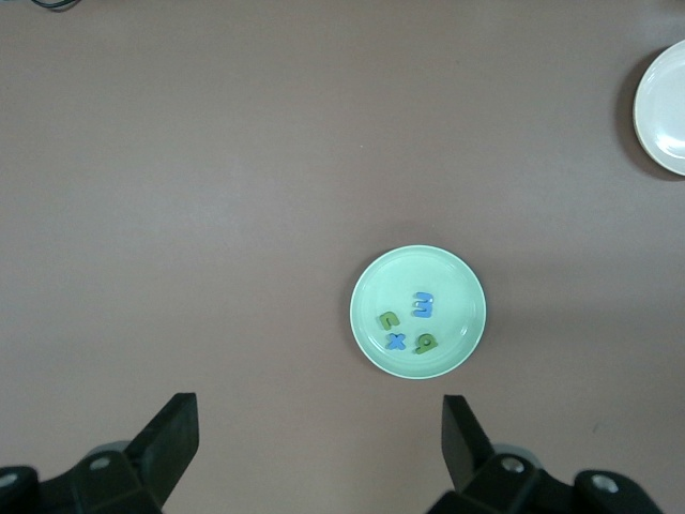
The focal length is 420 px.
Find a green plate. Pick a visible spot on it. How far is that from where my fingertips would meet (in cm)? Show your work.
Where the fingertips would meet: pixel (319, 418), depth ≈ 16.4 cm
Green plate: pixel (417, 307), depth ≈ 63.1 cm
Ahead = object depth - fingertip depth = 63.1 - 16.4 = 46.7 cm
Right of the fingertips ≈ 12.0 cm
Down from the fingertips ≈ 0.8 cm
Straight-line distance = √(ahead² + right² + down²) = √(46.7² + 12.0² + 0.8²) = 48.2 cm
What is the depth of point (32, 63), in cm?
61.8
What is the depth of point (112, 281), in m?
0.639
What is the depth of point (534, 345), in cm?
63.9
